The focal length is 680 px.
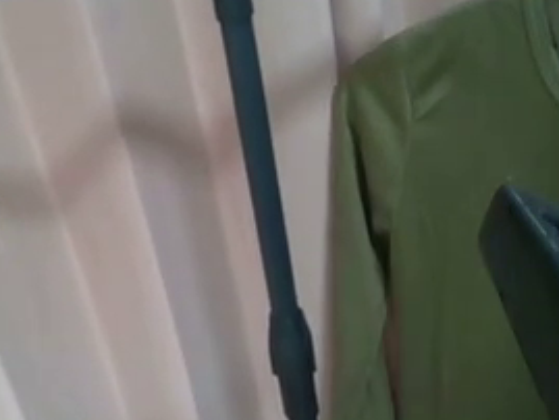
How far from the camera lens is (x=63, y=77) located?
0.578 m

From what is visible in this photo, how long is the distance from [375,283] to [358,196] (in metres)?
0.091

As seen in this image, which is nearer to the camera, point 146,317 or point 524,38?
point 524,38

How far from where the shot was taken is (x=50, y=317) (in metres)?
0.665

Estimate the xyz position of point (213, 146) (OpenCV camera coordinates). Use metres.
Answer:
(-0.070, -0.064, 0.690)

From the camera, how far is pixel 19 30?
55.5cm

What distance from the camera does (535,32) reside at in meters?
0.490

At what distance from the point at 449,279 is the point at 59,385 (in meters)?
0.410

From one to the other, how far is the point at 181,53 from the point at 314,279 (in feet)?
0.884

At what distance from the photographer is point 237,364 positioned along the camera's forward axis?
0.798 m

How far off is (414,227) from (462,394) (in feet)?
0.592

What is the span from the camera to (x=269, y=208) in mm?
419

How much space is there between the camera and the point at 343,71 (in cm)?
64.2

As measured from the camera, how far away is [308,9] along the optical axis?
622mm

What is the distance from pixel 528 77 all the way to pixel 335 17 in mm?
186

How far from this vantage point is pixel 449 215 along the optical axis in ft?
1.930

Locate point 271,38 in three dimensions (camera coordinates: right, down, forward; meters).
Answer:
(-0.011, -0.157, 0.638)

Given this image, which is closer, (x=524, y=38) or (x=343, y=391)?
(x=524, y=38)

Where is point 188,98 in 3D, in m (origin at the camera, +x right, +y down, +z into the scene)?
(-0.091, -0.107, 0.656)

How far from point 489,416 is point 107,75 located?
0.476m

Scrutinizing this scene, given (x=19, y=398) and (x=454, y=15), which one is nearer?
(x=454, y=15)
